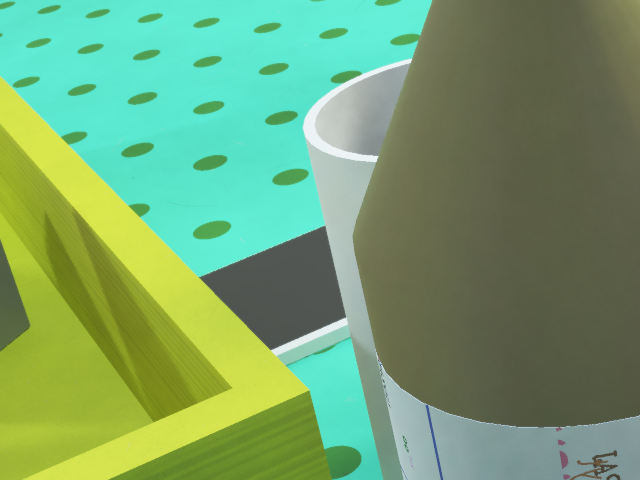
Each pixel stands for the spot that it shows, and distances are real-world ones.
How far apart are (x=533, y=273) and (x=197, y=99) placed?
1.757 ft

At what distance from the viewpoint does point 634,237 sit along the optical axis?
0.20 metres

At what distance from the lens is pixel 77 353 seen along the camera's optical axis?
1.656 ft

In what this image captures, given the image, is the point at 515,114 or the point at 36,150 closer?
the point at 515,114

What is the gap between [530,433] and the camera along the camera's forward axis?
0.695 ft

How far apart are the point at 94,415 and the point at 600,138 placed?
0.979 feet

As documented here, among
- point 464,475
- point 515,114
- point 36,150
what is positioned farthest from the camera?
point 36,150

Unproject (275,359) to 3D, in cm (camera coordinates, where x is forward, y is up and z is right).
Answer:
(33.4, -2.9, -1.1)

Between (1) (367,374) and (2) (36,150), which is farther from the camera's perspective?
(2) (36,150)

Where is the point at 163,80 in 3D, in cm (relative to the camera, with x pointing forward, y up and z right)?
(76.0, 8.7, -8.5)

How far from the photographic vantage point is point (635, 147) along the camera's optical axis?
20.1cm

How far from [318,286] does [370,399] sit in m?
0.12

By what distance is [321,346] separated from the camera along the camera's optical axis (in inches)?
18.71

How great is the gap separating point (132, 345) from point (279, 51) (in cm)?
35.6

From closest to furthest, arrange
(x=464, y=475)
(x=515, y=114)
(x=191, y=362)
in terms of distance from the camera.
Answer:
(x=515, y=114)
(x=464, y=475)
(x=191, y=362)

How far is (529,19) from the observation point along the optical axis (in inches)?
7.89

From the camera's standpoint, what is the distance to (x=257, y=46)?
2.553 ft

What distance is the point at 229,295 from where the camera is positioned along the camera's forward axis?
509 mm

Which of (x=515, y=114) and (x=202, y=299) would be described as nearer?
(x=515, y=114)

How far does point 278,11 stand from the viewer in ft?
2.71

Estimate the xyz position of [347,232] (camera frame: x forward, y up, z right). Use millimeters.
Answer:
(348, 2, 7)

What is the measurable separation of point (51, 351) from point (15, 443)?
5.7cm

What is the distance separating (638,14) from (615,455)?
0.07 metres
